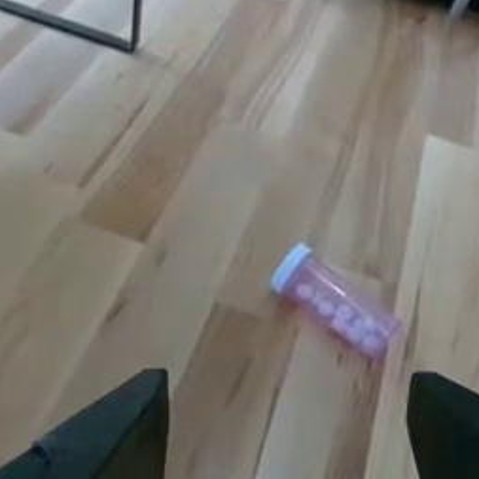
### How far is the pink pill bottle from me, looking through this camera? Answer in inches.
11.8

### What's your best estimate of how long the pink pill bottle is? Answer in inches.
2.6

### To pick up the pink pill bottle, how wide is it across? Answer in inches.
0.9

